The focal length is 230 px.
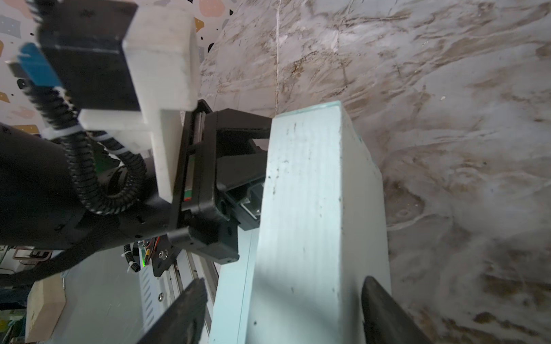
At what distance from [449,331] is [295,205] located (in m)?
0.122

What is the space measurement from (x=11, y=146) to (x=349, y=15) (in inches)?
12.53

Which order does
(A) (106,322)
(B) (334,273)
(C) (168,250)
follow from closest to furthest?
(B) (334,273), (C) (168,250), (A) (106,322)

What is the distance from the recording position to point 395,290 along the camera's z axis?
0.158m

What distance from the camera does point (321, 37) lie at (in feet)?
0.957

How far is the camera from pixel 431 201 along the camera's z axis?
0.159 m

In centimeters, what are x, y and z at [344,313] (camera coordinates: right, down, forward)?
(2.4, 4.6, 8.1)

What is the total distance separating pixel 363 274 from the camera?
0.104 m

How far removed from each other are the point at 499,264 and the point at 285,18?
0.389m

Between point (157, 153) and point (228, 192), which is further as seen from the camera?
point (228, 192)

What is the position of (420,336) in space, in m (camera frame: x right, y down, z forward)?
(0.041, 0.043, 0.065)

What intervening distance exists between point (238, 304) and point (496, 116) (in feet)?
0.732

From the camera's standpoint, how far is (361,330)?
0.297 feet

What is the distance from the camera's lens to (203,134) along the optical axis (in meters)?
0.160

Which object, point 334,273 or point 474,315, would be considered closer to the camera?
point 334,273

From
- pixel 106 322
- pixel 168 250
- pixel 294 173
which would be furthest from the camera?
pixel 106 322

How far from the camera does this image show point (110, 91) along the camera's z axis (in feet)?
0.279

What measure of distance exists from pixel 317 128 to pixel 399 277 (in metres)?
0.119

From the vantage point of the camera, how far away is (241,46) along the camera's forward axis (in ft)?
1.437

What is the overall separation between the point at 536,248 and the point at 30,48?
0.244 meters

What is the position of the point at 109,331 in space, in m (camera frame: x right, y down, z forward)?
(-0.264, 0.237, 0.389)

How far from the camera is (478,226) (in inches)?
5.49

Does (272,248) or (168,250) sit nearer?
(272,248)
